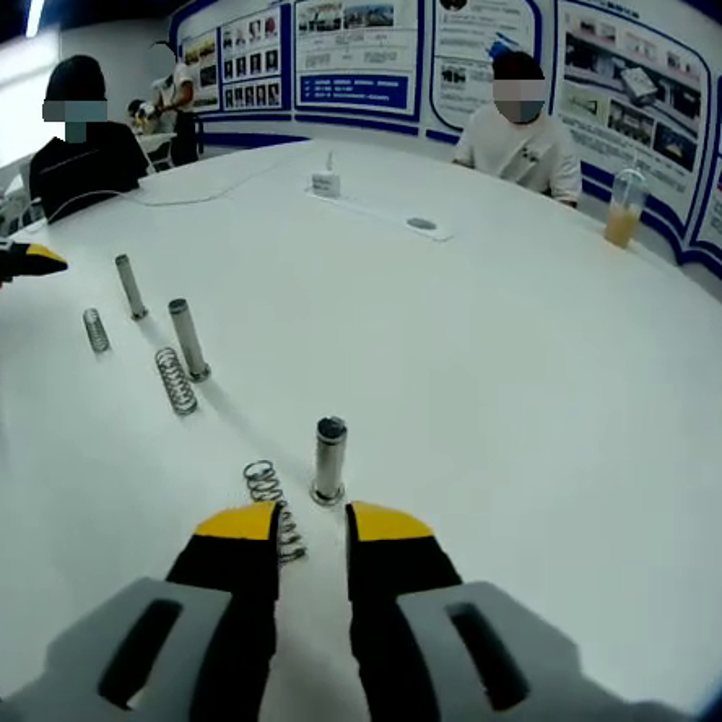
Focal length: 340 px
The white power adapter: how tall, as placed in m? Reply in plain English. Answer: It stands 0.038 m high.
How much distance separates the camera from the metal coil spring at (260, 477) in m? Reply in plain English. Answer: 0.165 m from the camera.
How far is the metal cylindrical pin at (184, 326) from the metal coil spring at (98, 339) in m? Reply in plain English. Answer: roughly 0.112 m
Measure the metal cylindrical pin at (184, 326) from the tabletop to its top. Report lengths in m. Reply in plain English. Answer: It stands 0.057 m high.
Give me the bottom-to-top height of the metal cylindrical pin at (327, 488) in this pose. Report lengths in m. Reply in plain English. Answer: I'd say 0.059 m.
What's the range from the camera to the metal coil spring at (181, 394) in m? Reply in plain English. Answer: Its depth is about 0.203 m.
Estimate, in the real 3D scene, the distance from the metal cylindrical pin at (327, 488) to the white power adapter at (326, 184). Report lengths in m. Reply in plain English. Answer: ~0.454 m
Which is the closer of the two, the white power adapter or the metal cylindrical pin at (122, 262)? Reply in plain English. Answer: Looks like the metal cylindrical pin.
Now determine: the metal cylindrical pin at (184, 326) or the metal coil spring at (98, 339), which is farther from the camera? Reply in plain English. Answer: The metal coil spring is more distant.
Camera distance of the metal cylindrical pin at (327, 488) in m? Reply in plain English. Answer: The depth is 0.145 m.
